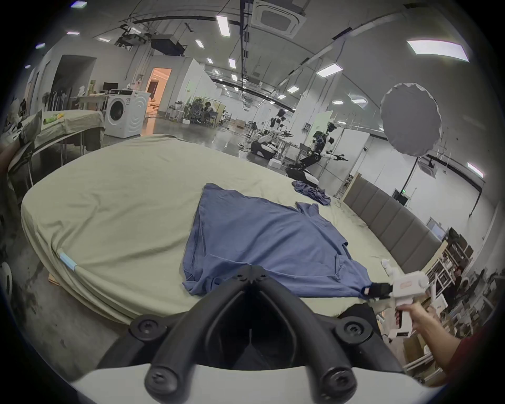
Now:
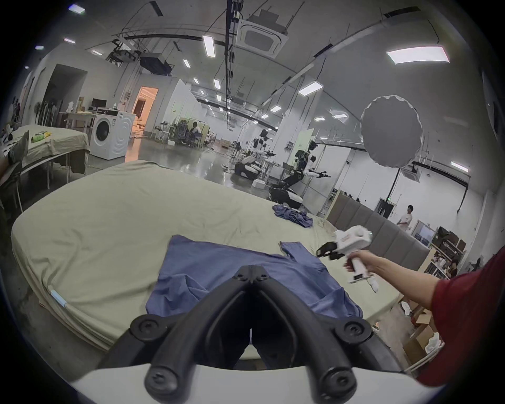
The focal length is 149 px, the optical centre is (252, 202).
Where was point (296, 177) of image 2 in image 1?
[314, 158]
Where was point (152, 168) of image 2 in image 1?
[171, 140]
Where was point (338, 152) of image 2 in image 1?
[356, 137]
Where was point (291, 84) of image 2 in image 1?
[309, 65]
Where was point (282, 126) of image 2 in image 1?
[299, 107]
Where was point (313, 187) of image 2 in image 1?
[329, 170]
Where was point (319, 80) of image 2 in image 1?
[339, 63]
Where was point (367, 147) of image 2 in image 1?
[386, 132]
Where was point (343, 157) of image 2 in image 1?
[361, 143]
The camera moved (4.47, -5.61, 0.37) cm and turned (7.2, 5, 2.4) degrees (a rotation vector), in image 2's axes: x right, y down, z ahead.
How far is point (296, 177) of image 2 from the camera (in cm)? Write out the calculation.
Same point in image 1: (314, 158)
Lens distortion: too large to triangulate
Depth by eye ≈ 297.2 cm
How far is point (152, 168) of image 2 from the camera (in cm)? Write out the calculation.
Same point in image 1: (171, 140)
Lens distortion: too large to triangulate
Depth by eye ≈ 93.0 cm
